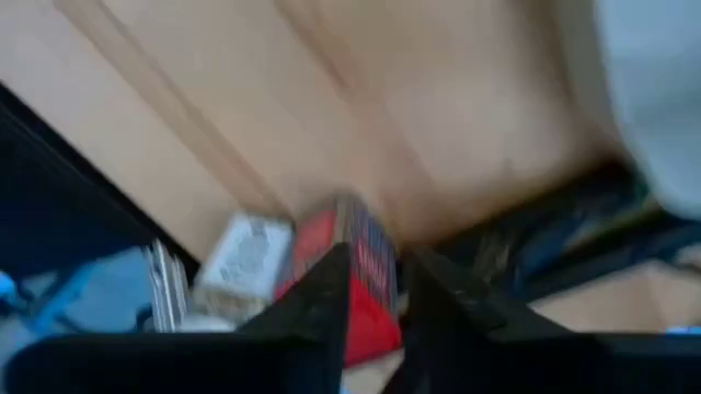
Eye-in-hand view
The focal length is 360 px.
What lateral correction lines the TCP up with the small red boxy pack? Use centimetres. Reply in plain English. To line the gripper up with the small red boxy pack, it needs to move 1.5 cm left.
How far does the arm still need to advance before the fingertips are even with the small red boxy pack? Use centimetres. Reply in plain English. The axial distance from the jaws to the small red boxy pack is 9.8 cm.
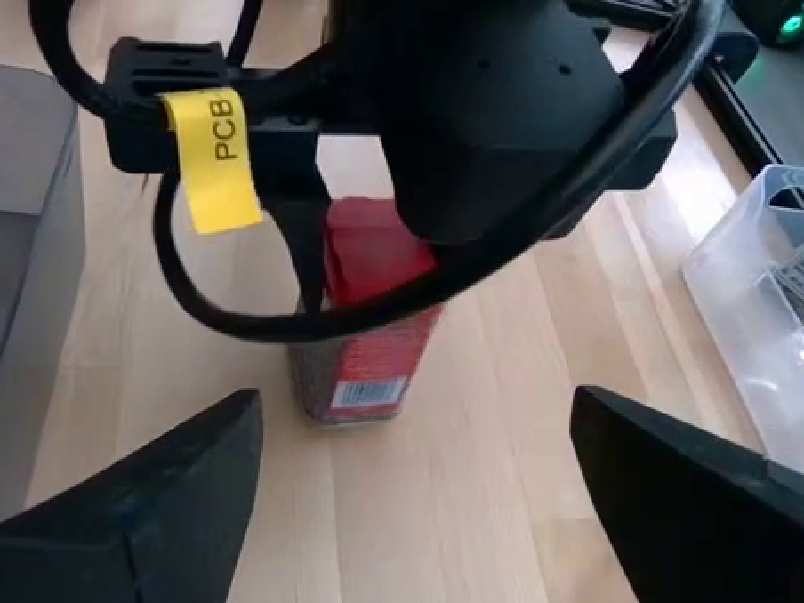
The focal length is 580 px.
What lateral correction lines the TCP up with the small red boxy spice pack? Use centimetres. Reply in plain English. To line the gripper up with the small red boxy spice pack, it needs to move 1.4 cm left.
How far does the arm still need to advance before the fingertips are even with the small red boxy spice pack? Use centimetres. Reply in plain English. The axial distance from the jaws to the small red boxy spice pack is 11.6 cm.
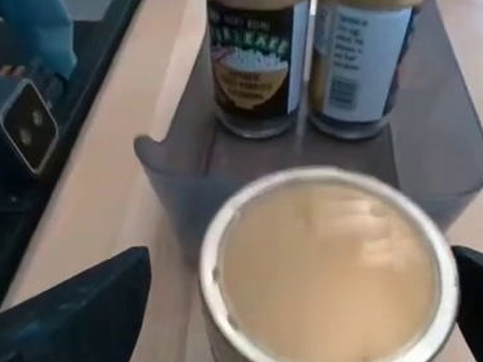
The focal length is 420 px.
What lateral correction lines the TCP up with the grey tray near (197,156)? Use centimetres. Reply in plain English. To line the gripper up with the grey tray, it needs to move 4.9 cm left.
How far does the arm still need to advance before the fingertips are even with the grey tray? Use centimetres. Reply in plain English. The axial distance from the jaws to the grey tray is 17.1 cm.
